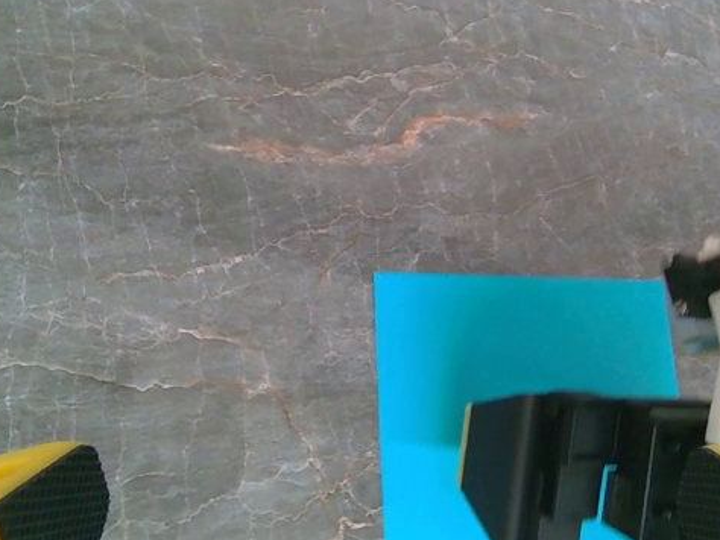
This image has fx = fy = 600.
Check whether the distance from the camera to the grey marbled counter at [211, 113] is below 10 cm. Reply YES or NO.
NO

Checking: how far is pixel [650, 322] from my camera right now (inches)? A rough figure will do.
13 in

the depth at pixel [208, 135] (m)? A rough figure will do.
0.25 m

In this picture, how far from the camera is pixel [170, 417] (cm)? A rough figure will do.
23 cm

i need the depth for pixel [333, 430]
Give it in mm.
255 mm

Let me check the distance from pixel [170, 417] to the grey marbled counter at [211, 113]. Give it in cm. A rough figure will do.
13 cm

